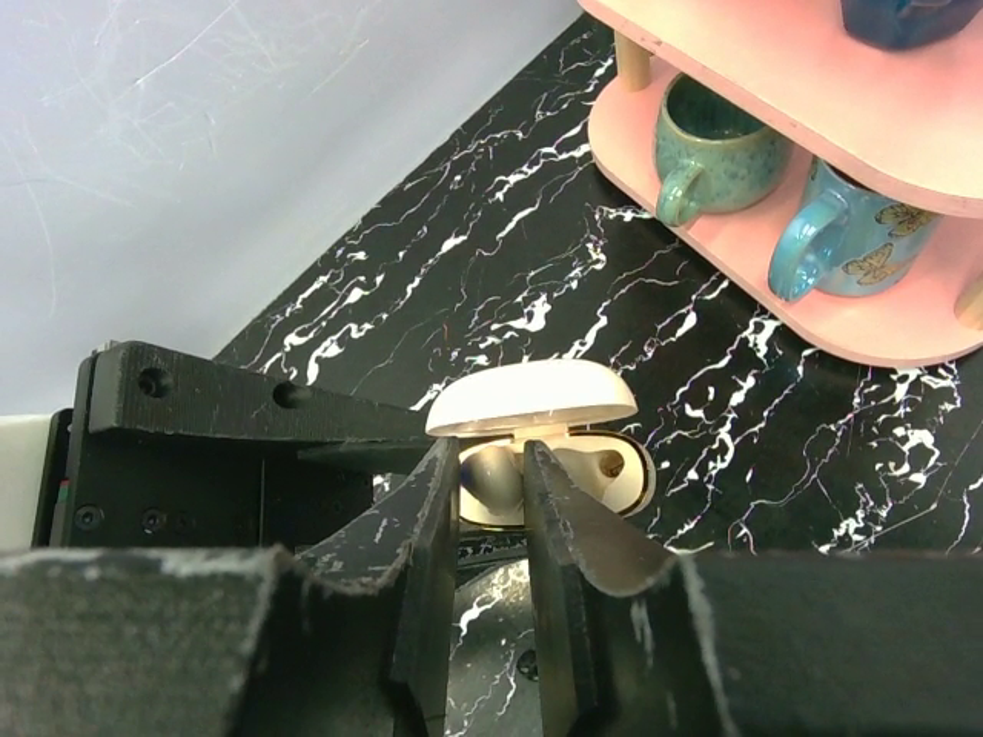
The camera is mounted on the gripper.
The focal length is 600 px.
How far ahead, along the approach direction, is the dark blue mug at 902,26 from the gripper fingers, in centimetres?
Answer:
24.8 centimetres
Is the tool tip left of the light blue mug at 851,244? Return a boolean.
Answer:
True
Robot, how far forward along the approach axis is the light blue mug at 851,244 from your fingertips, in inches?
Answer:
9.0 inches
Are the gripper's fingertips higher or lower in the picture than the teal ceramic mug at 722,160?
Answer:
Lower
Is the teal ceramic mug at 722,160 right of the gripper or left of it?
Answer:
Right
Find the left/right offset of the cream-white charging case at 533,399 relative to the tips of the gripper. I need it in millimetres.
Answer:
Right: 10 millimetres
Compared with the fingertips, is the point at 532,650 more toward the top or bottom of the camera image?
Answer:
Bottom
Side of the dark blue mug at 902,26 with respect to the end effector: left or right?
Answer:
Right
